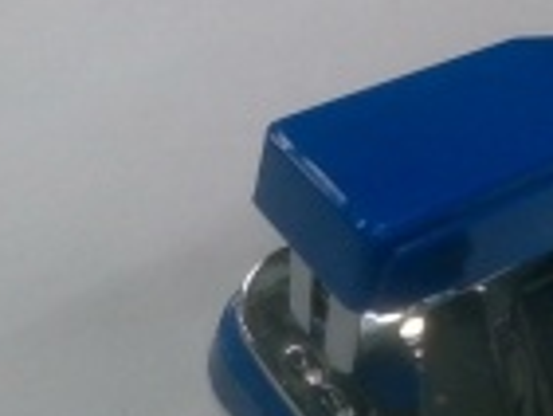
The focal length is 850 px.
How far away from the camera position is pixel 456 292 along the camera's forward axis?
9.3 cm

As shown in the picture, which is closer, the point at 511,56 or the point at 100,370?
the point at 511,56

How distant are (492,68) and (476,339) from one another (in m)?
0.031

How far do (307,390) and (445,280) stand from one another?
0.044 metres

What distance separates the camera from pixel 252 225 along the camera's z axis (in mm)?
170

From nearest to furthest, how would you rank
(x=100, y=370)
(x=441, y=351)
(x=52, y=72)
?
(x=441, y=351)
(x=100, y=370)
(x=52, y=72)

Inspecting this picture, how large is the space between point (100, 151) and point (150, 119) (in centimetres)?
1.4

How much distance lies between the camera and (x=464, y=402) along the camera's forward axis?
77 mm

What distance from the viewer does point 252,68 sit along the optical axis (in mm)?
206

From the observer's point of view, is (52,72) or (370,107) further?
(52,72)

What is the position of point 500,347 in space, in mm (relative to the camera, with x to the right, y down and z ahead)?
(24, 15, 87)

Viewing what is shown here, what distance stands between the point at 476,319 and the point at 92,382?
7.7cm

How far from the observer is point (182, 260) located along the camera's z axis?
0.164 m

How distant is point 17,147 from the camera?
187 mm

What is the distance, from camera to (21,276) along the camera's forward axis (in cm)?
16.2

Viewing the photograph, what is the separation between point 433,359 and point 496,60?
3.6cm

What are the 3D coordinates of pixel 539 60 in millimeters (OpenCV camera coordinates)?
(31, -17, 98)

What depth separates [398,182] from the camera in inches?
3.49

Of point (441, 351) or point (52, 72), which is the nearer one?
point (441, 351)

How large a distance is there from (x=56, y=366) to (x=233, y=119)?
2.76 inches

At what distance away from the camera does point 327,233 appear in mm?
87

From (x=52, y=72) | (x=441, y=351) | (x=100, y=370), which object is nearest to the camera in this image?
(x=441, y=351)

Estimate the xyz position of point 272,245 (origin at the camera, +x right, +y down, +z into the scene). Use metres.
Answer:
(0.000, 0.007, 0.167)
